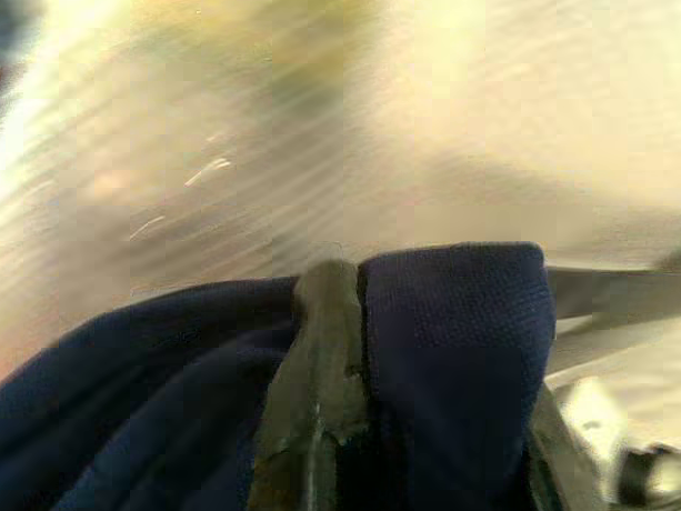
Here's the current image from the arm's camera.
How far from the camera would you say point (470, 328) is? In meters, please. Roughly is fine.
about 0.06 m
Looking at this photo, would you say point (106, 471) is nearer to the camera than point (444, 343)? Yes or no?
no
Say the depth of point (226, 223). In meters, please. Roughly is fine.
about 0.15 m
I want to know how far point (236, 196) is from the camera. In meters, please. Roughly is fine.
about 0.14 m
camera distance: point (467, 163) less than point (300, 296)? Yes or no?
no
In three-dimensional space, how far apart are point (236, 196) and point (467, 163)? In meters, please. Roughly is fine.
about 0.09 m
Please compute the straight-line distance between point (444, 343) and point (300, 296). In meters, please. Roughly is fine.
about 0.03 m
